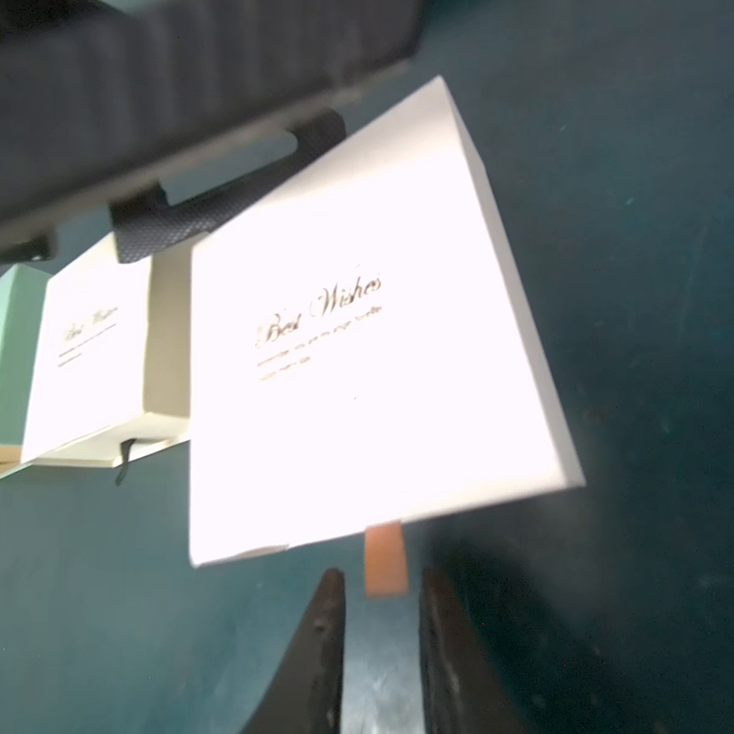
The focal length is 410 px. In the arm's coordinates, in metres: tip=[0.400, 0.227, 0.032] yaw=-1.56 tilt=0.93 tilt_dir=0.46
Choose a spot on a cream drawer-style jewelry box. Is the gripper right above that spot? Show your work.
Cream drawer-style jewelry box: pixel (365, 356)
Where the gripper would land: (423, 588)
Offset right in the image ≈ 0.005 m, after correcting for the viewing angle (in raw pixels, the point is left of the landing spot)
Offset up in the image ≈ 0.049 m
Image right, in the arm's axes = (cos(yaw), sin(yaw)) = (cos(-1.56), sin(-1.56)) = (0.011, -1.000)
Image up, in the arm's axes = (-sin(yaw), cos(yaw)) = (1.000, 0.011)
Move = offset right * image right + offset up * image up = 0.005 * (0.011, -1.000) + 0.049 * (1.000, 0.011) = (0.049, -0.004) m
Goal = tip + move = (0.400, 0.227) + (0.049, -0.004) = (0.449, 0.223) m
Distance to move = sqrt(0.049^2 + (-0.004)^2) = 0.049 m
Lined up (within 0.02 m)? 0.049 >= 0.02, so no
